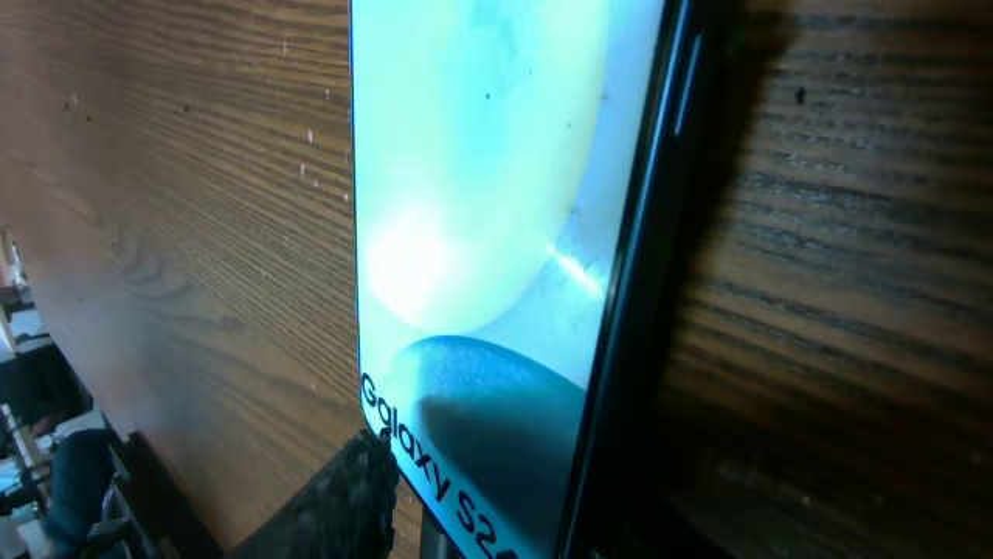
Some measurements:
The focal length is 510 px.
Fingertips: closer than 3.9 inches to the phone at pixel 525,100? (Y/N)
Y
